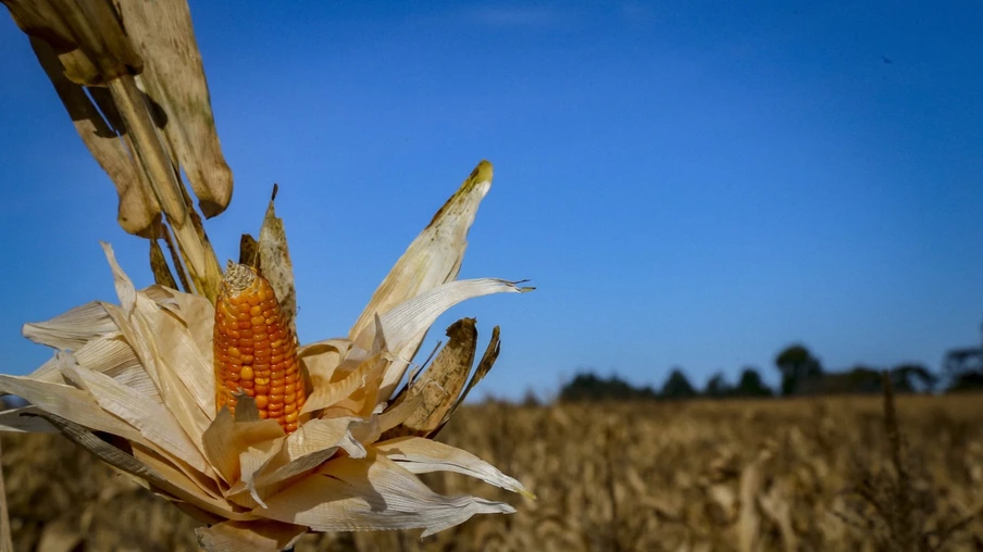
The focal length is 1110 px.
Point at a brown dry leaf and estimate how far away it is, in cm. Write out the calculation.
Pixel: (371, 500)
Edges: (271, 498), (512, 509)
Size in pixels = √((512 - 271)² + (509 - 498)²) = 241 px
True size ≈ 12.7 cm
Distance from the camera = focal length × true size / size in pixels = 1110 × 12.7 / 241 = 58.5 cm
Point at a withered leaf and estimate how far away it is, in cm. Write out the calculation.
Pixel: (277, 262)
Edges: (273, 185), (295, 335)
Size in pixels = √((295 - 273)² + (335 - 185)²) = 152 px
True size ≈ 8.7 cm
Distance from the camera = focal length × true size / size in pixels = 1110 × 8.7 / 152 = 63.5 cm
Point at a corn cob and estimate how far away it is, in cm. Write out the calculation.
Pixel: (256, 348)
Edges: (229, 261), (288, 433)
Size in pixels = √((288 - 229)² + (433 - 261)²) = 182 px
True size ≈ 9.7 cm
Distance from the camera = focal length × true size / size in pixels = 1110 × 9.7 / 182 = 59.2 cm
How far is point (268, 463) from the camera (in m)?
0.57
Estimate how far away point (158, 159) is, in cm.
66.0
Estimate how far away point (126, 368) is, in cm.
63.4
